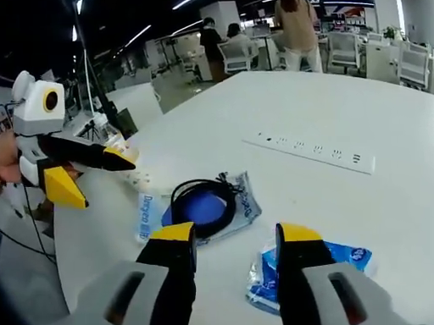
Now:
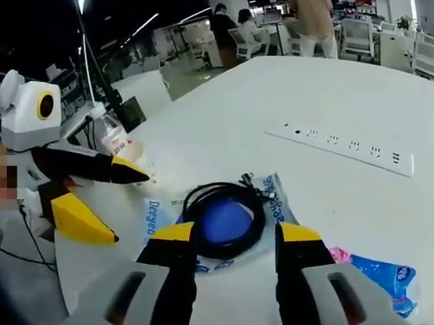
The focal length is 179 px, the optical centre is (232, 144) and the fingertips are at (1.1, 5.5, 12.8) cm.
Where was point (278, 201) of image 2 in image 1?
[245, 192]
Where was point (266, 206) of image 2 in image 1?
[237, 196]
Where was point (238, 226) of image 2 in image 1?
[214, 212]
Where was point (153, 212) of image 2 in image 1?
[147, 204]
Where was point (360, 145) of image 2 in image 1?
[323, 149]
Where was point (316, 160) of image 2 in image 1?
[282, 162]
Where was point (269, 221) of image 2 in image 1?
[238, 208]
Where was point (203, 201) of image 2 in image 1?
[187, 194]
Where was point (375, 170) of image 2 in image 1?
[335, 169]
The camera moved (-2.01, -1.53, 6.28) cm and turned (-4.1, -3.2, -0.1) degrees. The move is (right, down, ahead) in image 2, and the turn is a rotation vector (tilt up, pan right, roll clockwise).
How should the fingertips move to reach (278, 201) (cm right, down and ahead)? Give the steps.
In image 1: (245, 192)
Lens distortion: too large to triangulate
Depth by eye ≈ 20.5 cm
Right of the camera ≈ 5.6 cm
Down from the camera ≈ 6.9 cm
From the fingertips = (right, down, depth) - fingertips = (5.6, 6.9, 20.5) - (1.1, 5.5, 12.8) = (4.5, 1.4, 7.7) cm
Between the fingers? no
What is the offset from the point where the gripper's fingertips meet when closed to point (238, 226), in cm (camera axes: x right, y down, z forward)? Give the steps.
In image 1: (214, 212)
Lens distortion: small
Corrected for the turn = (214, 212) rotated by (4.1, 3.2, 0.1) degrees = (224, 197)
Parallax in y = 197 - 226 = -29 px
Pixels from centre = 197 - 144 = 53 px
Depth = (focal length × move down - pixels from centre × move ahead) / parallax = (179 × (-1.53) - 53 × 6.28) / (-29) = (-273.87 - 332.84) / (-29) = -606.71 / (-29) = 20.9 cm
Right of the camera ≈ 0.8 cm
Down from the camera ≈ 10.4 cm
From the fingertips = (right, down, depth) - fingertips = (0.8, 10.4, 20.9) - (1.1, 5.5, 12.8) = (-0.3, 4.9, 8.1) cm
Between the fingers? no
